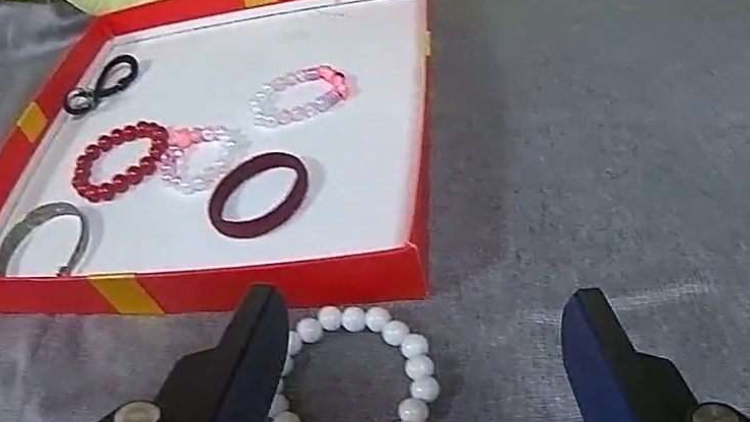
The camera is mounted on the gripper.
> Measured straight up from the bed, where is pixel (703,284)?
about 0.0 inches
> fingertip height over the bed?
about 3.6 inches
